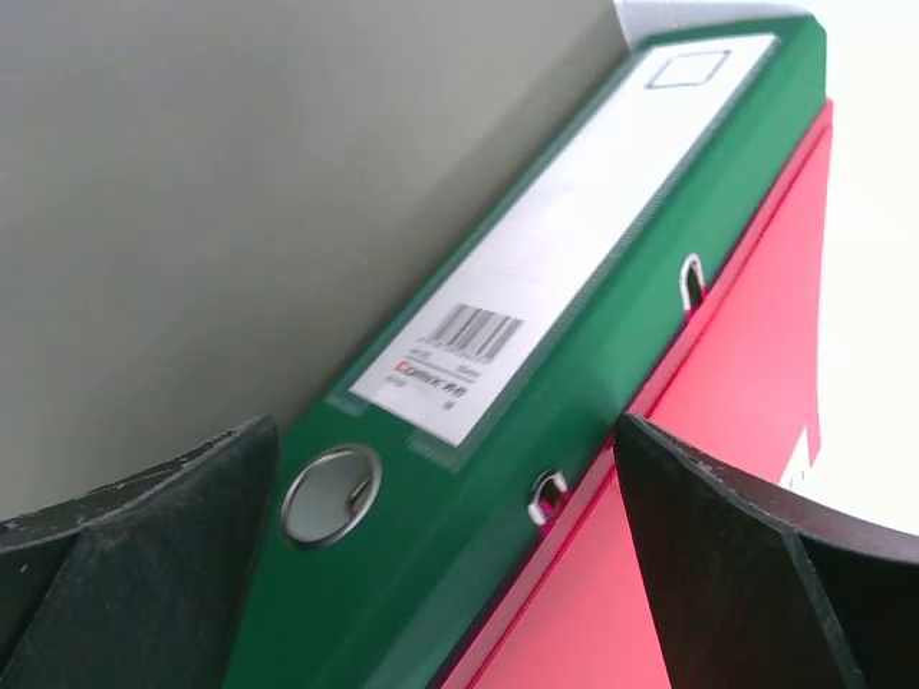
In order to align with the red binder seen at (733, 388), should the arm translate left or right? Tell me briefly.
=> right
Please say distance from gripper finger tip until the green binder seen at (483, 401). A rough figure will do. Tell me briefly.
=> Roughly 3 cm.
